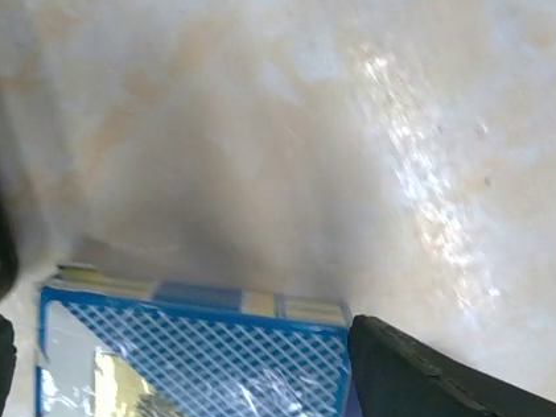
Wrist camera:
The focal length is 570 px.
point (449, 58) camera range: 16.6 cm.
point (334, 81) depth estimate: 16.6 cm.
point (511, 252) depth from viewpoint: 17.6 cm.
